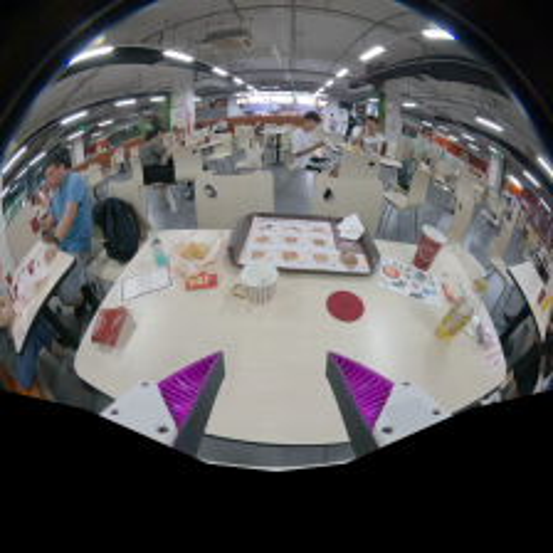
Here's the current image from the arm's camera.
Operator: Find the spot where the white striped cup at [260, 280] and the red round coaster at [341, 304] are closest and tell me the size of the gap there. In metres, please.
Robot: 0.118m
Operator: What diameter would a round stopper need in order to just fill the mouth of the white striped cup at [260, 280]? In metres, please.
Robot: 0.072m
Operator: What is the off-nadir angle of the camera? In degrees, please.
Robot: 46°
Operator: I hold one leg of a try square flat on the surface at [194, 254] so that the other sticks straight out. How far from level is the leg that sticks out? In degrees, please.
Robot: 80°
